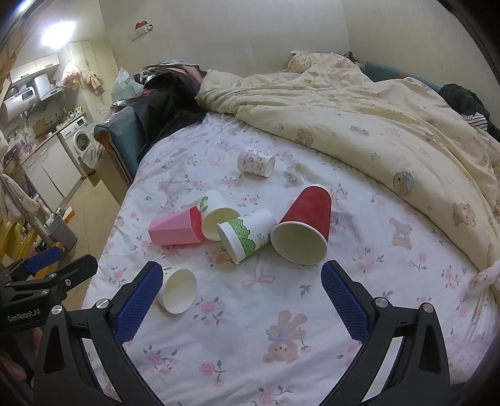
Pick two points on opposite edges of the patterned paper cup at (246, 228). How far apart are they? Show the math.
Actual span ≈ 5.7 cm
Edge pixels: (239, 217), (259, 248)
Span in pixels = sqrt((259 - 239)^2 + (248 - 217)^2) = 37 px
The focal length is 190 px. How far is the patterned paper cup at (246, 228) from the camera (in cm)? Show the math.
Depth = focal length * actual span / span in pixels = 190 * 5.7 / 37 = 29.3 cm
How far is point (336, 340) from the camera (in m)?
0.184
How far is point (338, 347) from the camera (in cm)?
17.5
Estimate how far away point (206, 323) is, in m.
0.241
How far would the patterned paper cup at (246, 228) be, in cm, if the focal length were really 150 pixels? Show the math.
Depth = focal length * actual span / span in pixels = 150 * 5.7 / 37 = 23.1 cm
